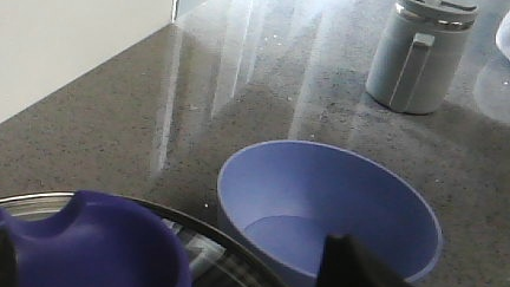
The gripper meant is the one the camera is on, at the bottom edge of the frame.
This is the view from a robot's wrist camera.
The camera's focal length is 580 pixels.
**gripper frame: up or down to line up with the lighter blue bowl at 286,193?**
Down

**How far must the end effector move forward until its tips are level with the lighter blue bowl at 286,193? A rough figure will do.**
About 12 inches

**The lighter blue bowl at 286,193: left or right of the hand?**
Right

